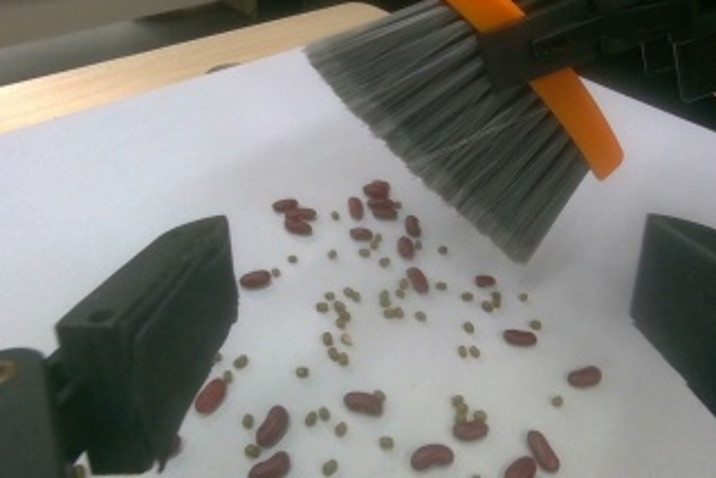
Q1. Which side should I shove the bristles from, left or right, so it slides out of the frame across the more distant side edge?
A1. Right

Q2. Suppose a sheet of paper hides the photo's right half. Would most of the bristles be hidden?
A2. Yes

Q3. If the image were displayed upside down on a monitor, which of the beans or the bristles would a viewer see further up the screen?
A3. The beans

